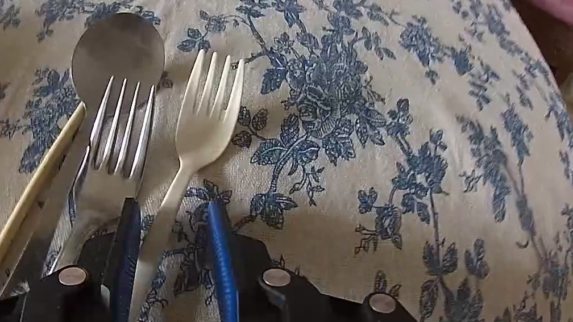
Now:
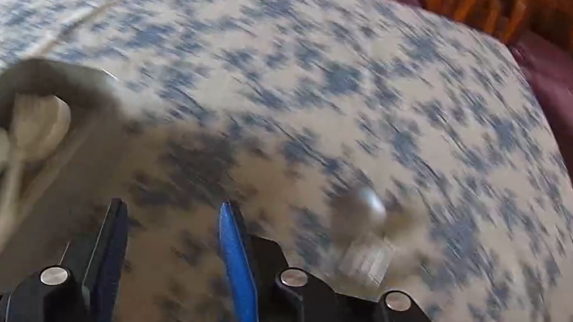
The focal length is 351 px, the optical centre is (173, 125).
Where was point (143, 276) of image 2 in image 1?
out of view
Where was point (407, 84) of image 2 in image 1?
out of view
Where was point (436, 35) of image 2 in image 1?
out of view
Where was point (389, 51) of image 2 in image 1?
out of view
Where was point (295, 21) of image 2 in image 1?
out of view
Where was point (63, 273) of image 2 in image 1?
on the gripper
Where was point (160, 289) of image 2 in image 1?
out of view
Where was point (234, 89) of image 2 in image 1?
out of view
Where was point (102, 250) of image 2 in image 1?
on the gripper
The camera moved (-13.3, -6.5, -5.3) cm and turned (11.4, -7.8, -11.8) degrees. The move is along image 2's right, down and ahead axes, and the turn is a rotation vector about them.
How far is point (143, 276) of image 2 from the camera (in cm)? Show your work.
Same point in image 1: out of view, so can't triangulate
Estimated depth ≈ 21.1 cm
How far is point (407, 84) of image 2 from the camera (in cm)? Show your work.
Same point in image 1: out of view, so can't triangulate
Estimated depth ≈ 33.7 cm
